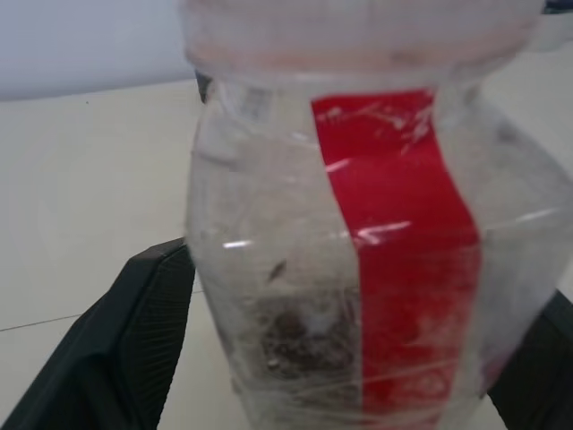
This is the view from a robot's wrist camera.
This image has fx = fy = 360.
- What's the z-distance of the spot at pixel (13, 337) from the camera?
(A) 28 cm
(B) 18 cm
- (B)
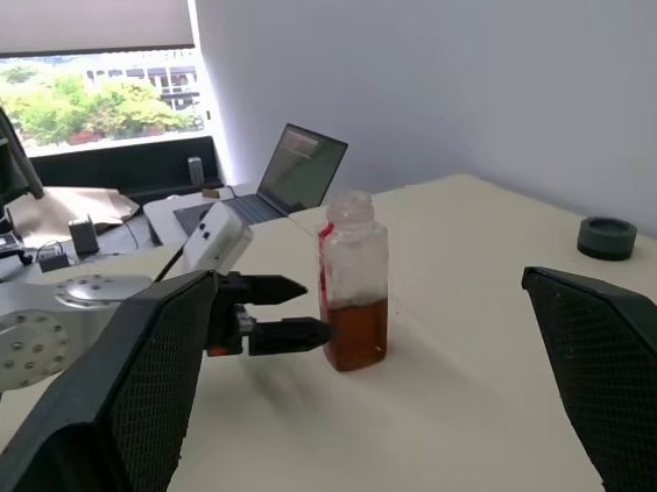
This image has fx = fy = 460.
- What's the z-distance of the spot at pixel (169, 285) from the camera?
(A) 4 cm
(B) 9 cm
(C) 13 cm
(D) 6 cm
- (B)
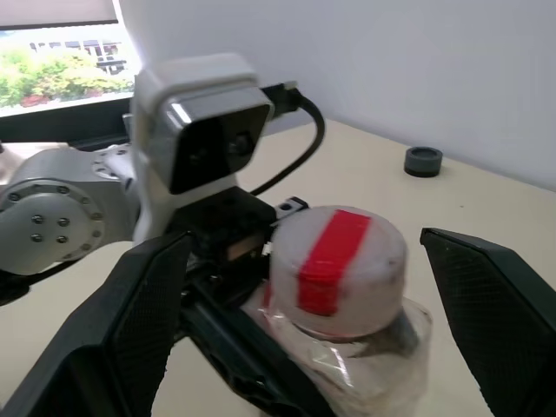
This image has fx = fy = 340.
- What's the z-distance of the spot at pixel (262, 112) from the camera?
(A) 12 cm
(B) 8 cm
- (A)
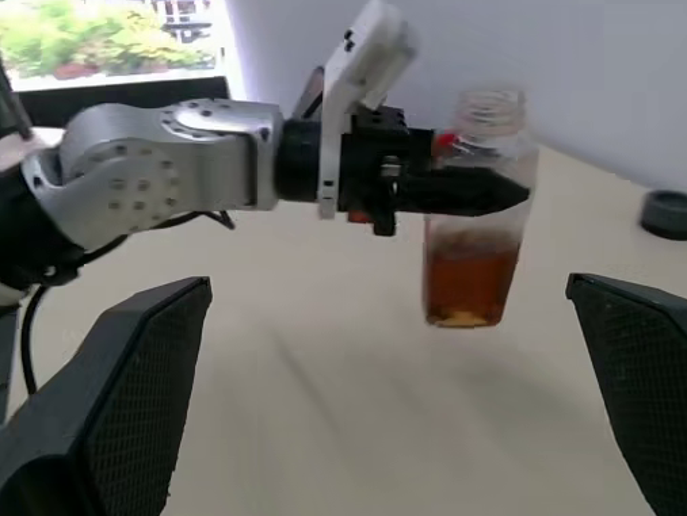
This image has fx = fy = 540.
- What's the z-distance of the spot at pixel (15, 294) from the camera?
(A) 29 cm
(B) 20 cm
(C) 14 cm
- (A)
